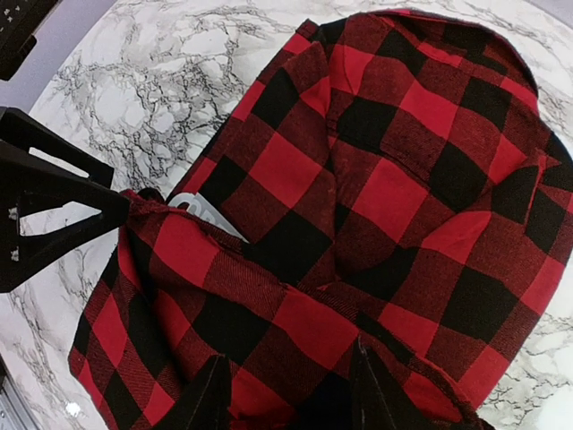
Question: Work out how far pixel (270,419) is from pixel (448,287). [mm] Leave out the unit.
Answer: 129

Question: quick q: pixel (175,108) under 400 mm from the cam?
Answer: Yep

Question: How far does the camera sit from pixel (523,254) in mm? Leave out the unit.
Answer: 156

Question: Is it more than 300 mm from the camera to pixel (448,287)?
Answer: Nope

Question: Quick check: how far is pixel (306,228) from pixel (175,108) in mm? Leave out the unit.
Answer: 172

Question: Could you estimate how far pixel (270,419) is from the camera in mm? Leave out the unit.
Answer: 147

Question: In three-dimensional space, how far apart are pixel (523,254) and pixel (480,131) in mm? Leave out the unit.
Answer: 91

